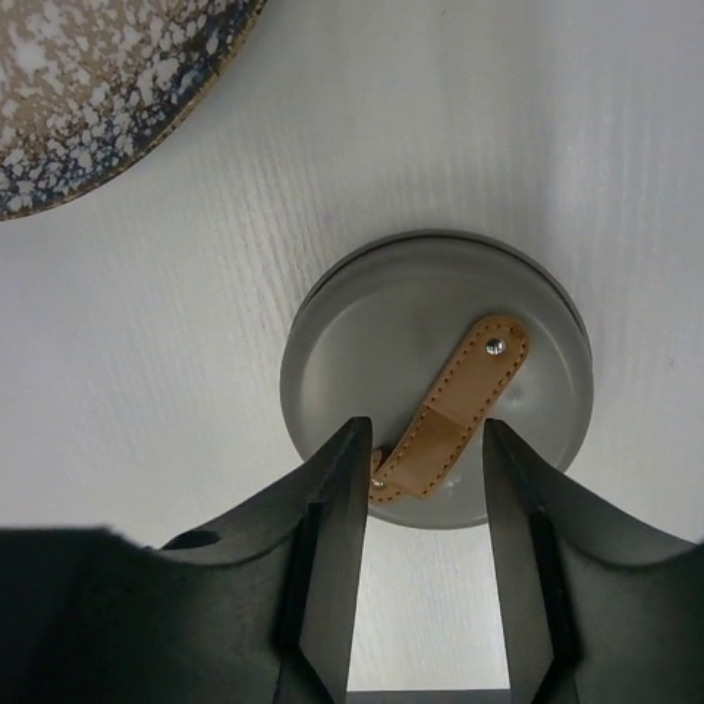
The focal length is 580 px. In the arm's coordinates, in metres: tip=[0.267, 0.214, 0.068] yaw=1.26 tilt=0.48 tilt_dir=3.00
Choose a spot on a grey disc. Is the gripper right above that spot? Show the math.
Grey disc: pixel (379, 326)
Where the gripper would land: (436, 377)
Gap right in the image ≈ -0.018 m
Gap up in the image ≈ 0.016 m
Image right, in the arm's axes = (cos(yaw), sin(yaw)) = (cos(1.26), sin(1.26)) = (0.306, 0.952)
Image up, in the arm's axes = (-sin(yaw), cos(yaw)) = (-0.952, 0.306)
Move = gap right × image right + gap up × image up = -0.018 × (0.306, 0.952) + 0.016 × (-0.952, 0.306) = (-0.021, -0.012) m
Goal = tip + move = (0.267, 0.214) + (-0.021, -0.012) = (0.246, 0.202) m
Distance to move = √((-0.021)² + (-0.012)²) = 0.024 m
Lined up (within 0.02 m)? 0.024 ≥ 0.02, so no
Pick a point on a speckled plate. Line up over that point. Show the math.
Speckled plate: pixel (72, 87)
Where the gripper would land: (436, 377)
Gap right in the image ≈ -0.107 m
Gap up in the image ≈ 0.085 m
Image right, in the arm's axes = (cos(yaw), sin(yaw)) = (cos(1.26), sin(1.26)) = (0.306, 0.952)
Image up, in the arm's axes = (-sin(yaw), cos(yaw)) = (-0.952, 0.306)
Move = gap right × image right + gap up × image up = -0.107 × (0.306, 0.952) + 0.085 × (-0.952, 0.306) = (-0.114, -0.076) m
Goal = tip + move = (0.267, 0.214) + (-0.114, -0.076) = (0.153, 0.138) m
Distance to move = √((-0.114)² + (-0.076)²) = 0.137 m
Lined up before moving (within 0.02 m)? 0.137 ≥ 0.02, so no
